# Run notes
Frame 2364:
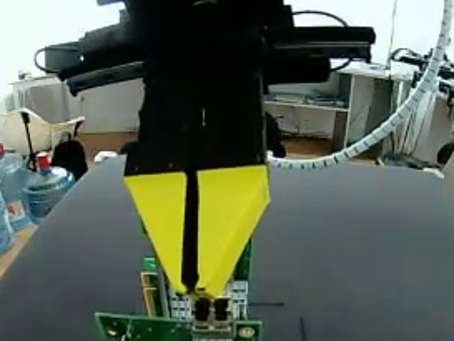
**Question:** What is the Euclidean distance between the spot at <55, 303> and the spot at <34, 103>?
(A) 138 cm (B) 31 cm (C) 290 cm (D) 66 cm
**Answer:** C

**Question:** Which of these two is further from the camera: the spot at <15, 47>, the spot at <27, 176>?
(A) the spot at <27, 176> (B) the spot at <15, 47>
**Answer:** B

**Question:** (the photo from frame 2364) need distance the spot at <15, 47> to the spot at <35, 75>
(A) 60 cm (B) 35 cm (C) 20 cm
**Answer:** B

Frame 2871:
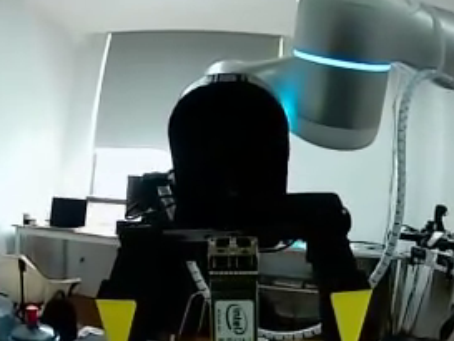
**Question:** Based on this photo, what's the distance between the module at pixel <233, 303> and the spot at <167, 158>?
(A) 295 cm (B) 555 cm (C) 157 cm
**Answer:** A

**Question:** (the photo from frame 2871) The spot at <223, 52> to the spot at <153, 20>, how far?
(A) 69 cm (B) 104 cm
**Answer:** A

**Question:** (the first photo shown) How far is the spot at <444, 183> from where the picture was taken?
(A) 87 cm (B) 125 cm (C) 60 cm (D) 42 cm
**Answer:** C

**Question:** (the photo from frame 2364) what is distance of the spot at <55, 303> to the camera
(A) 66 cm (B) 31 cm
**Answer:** B

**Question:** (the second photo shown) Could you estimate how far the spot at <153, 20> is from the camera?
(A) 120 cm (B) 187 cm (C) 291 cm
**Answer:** C

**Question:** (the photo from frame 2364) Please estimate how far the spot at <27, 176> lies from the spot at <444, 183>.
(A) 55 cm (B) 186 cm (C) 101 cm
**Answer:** B

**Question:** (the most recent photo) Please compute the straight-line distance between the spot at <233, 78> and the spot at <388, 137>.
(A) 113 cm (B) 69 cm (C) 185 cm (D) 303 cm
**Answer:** D

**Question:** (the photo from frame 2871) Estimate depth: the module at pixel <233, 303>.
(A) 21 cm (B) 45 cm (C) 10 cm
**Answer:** C

